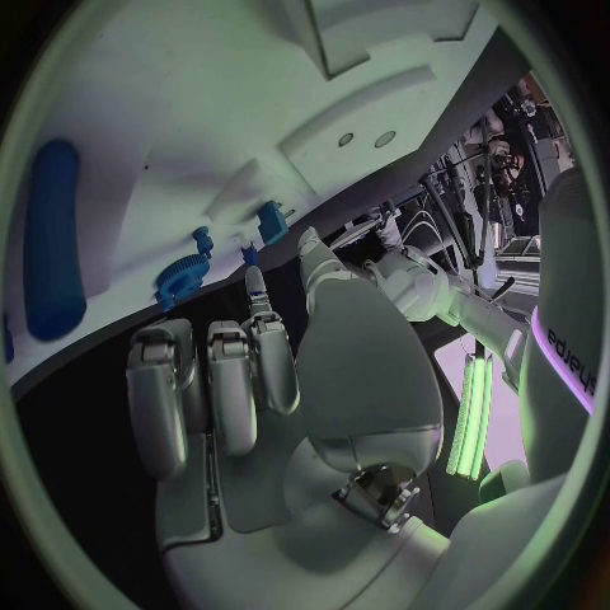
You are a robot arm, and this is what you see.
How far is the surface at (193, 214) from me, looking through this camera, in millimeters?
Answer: 100 mm.
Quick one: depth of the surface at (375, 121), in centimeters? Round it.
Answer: I'd estimate 9 cm.
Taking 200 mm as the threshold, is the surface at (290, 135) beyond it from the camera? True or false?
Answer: false
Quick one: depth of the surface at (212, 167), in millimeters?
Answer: 76 mm or so.
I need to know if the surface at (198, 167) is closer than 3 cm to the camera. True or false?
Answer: false
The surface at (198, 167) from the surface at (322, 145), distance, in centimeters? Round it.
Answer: Just about 8 cm.
